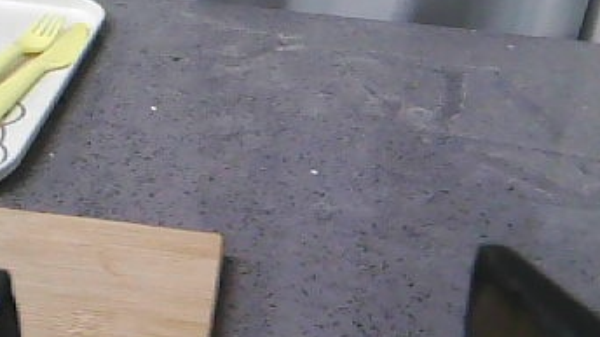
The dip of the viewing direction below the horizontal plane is 32°.
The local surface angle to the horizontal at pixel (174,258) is 0°.
